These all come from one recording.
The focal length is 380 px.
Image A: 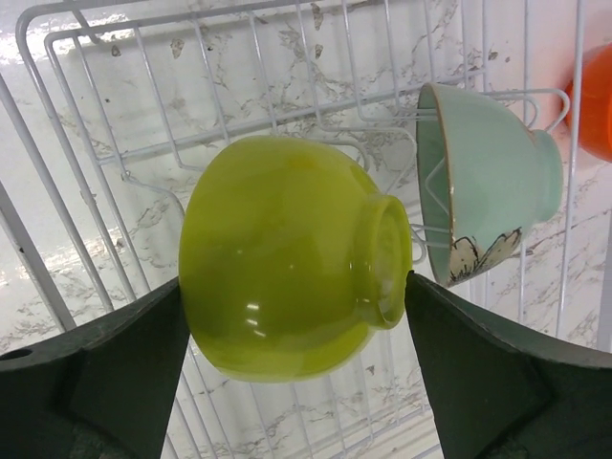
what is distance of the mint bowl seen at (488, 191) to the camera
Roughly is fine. 18cm
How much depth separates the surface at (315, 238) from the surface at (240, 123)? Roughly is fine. 12cm
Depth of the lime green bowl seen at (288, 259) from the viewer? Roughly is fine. 12cm
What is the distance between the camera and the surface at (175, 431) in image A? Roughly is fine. 29cm
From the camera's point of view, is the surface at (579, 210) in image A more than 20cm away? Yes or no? Yes
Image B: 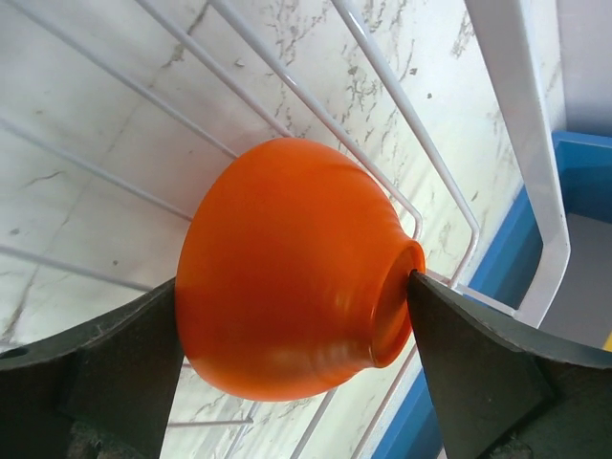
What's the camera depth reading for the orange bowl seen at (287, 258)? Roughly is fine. 12cm
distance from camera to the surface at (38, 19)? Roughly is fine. 11cm
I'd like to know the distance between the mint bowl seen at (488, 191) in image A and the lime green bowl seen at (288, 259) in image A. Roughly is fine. 11cm
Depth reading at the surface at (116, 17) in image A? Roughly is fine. 20cm
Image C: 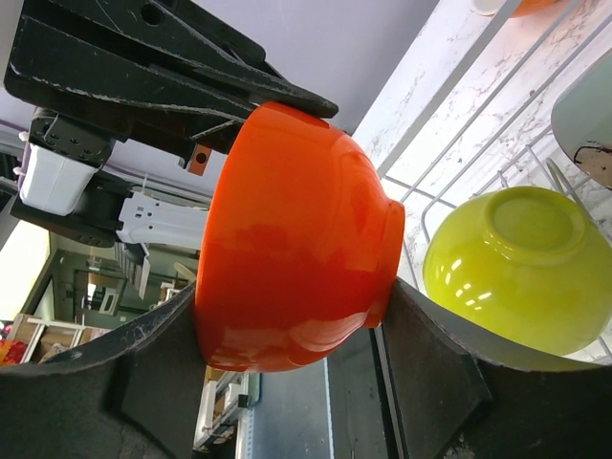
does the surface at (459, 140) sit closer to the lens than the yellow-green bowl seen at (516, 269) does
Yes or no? No
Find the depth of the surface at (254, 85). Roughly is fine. 14cm
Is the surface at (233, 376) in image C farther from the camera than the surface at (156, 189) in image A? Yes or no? Yes
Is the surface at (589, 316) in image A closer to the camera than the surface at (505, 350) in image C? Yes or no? No
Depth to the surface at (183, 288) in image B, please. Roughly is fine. 13cm
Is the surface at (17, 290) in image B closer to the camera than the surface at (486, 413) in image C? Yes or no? No
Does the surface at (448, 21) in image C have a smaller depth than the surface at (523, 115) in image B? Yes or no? No
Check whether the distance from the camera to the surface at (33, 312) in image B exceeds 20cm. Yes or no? No
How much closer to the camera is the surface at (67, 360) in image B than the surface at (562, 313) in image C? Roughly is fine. 12cm
